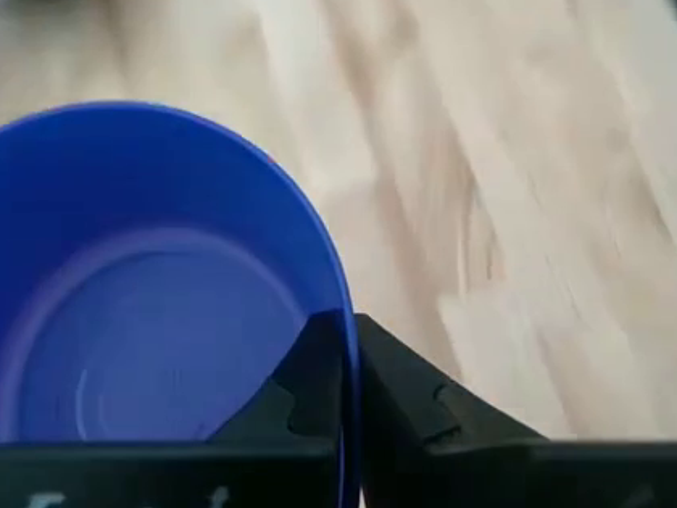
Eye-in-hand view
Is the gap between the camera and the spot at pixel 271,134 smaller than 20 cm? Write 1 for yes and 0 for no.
0

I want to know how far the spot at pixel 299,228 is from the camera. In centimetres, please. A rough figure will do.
It's 11 cm away.

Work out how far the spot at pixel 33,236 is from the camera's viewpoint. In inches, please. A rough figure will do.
Close to 5 in.

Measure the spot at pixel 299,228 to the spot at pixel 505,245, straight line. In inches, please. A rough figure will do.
roughly 9 in

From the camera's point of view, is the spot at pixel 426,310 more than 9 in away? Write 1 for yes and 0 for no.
1

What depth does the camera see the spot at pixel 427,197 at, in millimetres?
Estimated at 311 mm.

